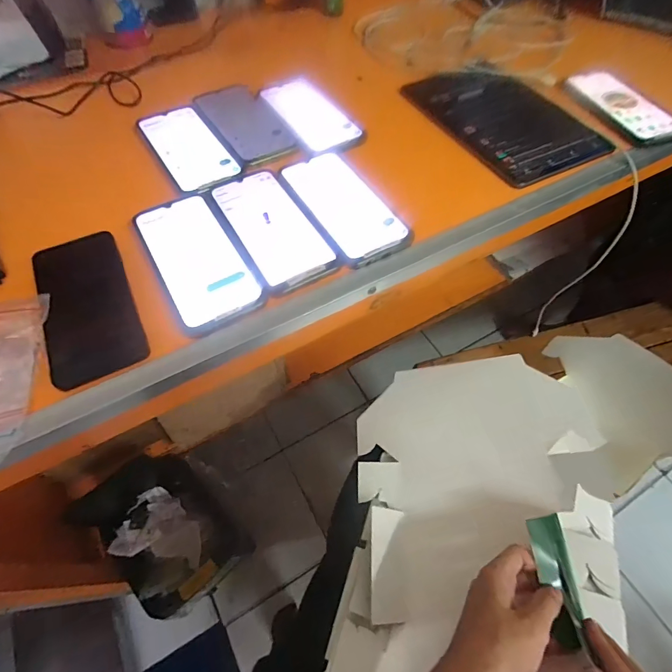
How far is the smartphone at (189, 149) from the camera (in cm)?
46.4
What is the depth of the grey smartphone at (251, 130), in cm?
49.8
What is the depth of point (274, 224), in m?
0.390
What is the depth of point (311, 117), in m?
0.498
